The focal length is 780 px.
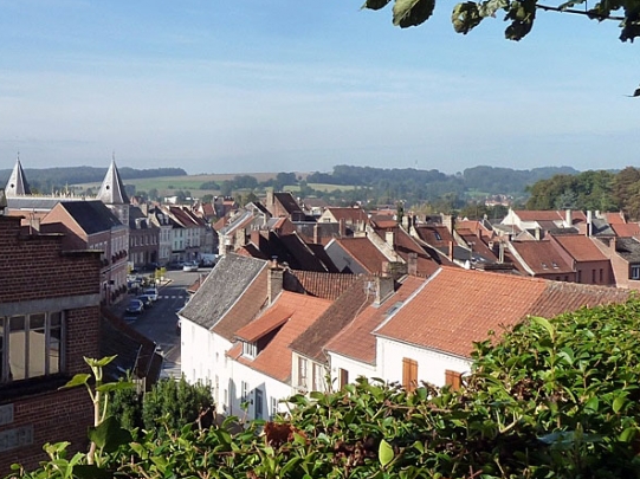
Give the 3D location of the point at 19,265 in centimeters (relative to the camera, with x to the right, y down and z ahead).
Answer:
(-540, 47, 1371)

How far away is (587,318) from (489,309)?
13622 millimetres

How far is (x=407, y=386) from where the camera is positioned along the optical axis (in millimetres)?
4307

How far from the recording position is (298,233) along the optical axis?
51.0m

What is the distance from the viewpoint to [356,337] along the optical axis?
23691mm

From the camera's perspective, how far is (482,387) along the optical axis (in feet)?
14.3

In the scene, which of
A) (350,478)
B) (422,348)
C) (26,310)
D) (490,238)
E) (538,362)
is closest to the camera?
(350,478)

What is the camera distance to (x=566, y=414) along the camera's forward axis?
135 inches

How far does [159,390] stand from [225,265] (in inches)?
727

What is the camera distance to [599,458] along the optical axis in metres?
2.85

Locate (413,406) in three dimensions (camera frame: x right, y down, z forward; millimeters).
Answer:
(433, 776, 3657)

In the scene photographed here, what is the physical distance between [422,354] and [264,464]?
1747 cm

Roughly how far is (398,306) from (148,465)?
20025mm

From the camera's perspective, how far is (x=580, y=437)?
2870 millimetres

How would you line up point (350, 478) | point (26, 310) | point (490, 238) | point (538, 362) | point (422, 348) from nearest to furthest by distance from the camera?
point (350, 478), point (538, 362), point (26, 310), point (422, 348), point (490, 238)

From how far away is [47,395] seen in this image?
1407 centimetres

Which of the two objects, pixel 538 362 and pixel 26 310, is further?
pixel 26 310

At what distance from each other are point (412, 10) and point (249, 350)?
27.6 metres

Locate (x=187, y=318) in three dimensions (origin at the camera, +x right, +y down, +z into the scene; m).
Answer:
(-6.40, 3.83, 37.31)

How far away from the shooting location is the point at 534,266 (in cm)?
5801

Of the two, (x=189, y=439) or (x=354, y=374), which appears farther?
(x=354, y=374)

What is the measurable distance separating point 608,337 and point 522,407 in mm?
1806

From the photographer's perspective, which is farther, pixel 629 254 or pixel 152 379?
pixel 629 254
